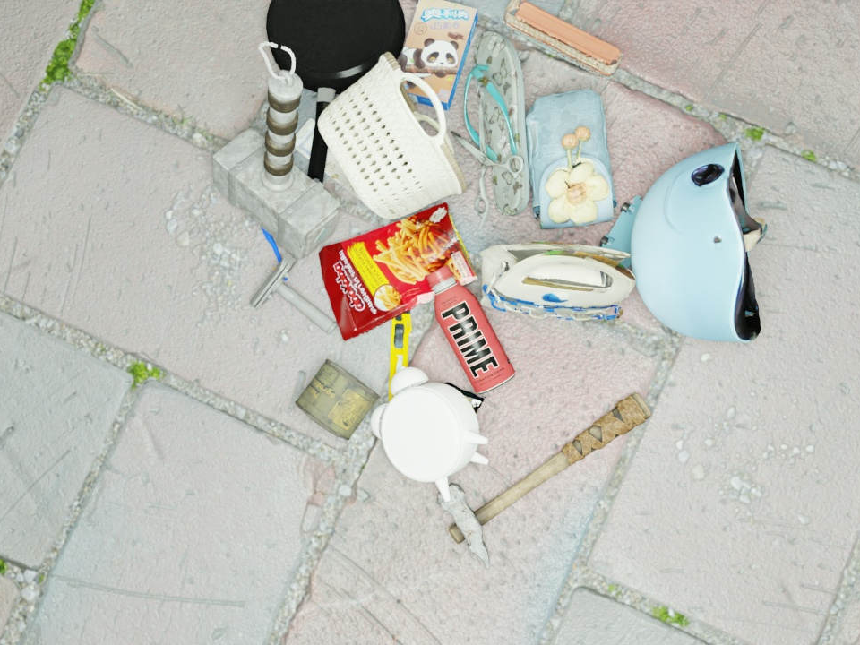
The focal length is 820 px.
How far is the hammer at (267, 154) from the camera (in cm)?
103.9
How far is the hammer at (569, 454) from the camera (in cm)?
111.1
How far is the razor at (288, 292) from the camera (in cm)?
115.0
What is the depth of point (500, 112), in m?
1.116
